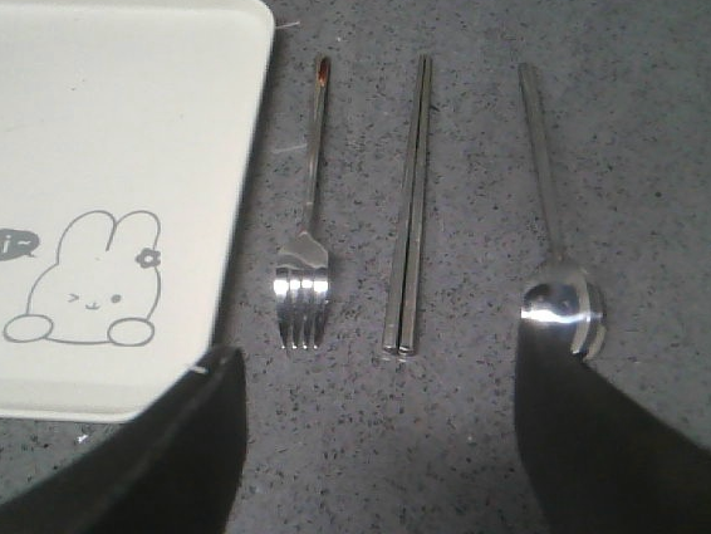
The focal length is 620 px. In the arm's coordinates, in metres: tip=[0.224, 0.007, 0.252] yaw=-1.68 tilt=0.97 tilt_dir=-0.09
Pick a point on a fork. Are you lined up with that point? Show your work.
Fork: pixel (302, 264)
Spot straight below the gripper: (404, 520)
Gap right in the picture ≈ -0.044 m
Gap up in the picture ≈ 0.108 m
Picture right, in the arm's axes = (cos(yaw), sin(yaw)) = (cos(-1.68), sin(-1.68)) = (-0.109, -0.994)
Picture up, in the arm's axes = (-sin(yaw), cos(yaw)) = (0.994, -0.109)
Move = gap right · picture right + gap up · picture up = -0.044 · (-0.109, -0.994) + 0.108 · (0.994, -0.109) = (0.112, 0.032) m
Target = tip + move = (0.224, 0.007) + (0.112, 0.032) = (0.336, 0.039) m
Distance to move = √(0.112² + 0.032²) = 0.116 m
Lined up (within 0.02 m)? 0.116 ≥ 0.02, so no
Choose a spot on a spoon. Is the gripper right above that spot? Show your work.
Spoon: pixel (564, 302)
Spot straight below the gripper: (404, 520)
Gap right in the picture ≈ 0.076 m
Gap up in the picture ≈ 0.088 m
Picture right, in the arm's axes = (cos(yaw), sin(yaw)) = (cos(-1.68), sin(-1.68)) = (-0.109, -0.994)
Picture up, in the arm's axes = (-sin(yaw), cos(yaw)) = (0.994, -0.109)
Move = gap right · picture right + gap up · picture up = 0.076 · (-0.109, -0.994) + 0.088 · (0.994, -0.109) = (0.079, -0.085) m
Target = tip + move = (0.224, 0.007) + (0.079, -0.085) = (0.303, -0.078) m
Distance to move = √(0.079² + (-0.085)²) = 0.116 m
Lined up (within 0.02 m)? 0.116 ≥ 0.02, so no
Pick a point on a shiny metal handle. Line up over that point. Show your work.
Shiny metal handle: pixel (528, 72)
Spot straight below the gripper: (404, 520)
Gap right in the picture ≈ 0.082 m
Gap up in the picture ≈ 0.235 m
Picture right, in the arm's axes = (cos(yaw), sin(yaw)) = (cos(-1.68), sin(-1.68)) = (-0.109, -0.994)
Picture up, in the arm's axes = (-sin(yaw), cos(yaw)) = (0.994, -0.109)
Move = gap right · picture right + gap up · picture up = 0.082 · (-0.109, -0.994) + 0.235 · (0.994, -0.109) = (0.225, -0.107) m
Target = tip + move = (0.224, 0.007) + (0.225, -0.107) = (0.449, -0.100) m
Distance to move = √(0.225² + (-0.107)²) = 0.249 m
Already lined up (within 0.02 m)? 0.249 ≥ 0.02, so no
